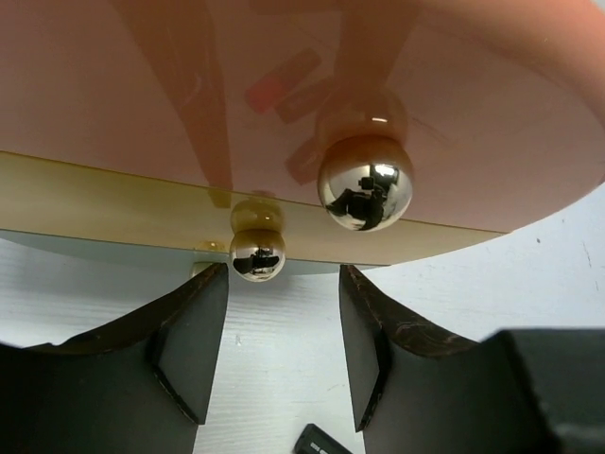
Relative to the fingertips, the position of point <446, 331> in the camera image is lower.
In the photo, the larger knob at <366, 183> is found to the right of the gripper.
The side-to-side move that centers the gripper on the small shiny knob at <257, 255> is 0.8 centimetres to the left.
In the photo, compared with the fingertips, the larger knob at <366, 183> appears higher.
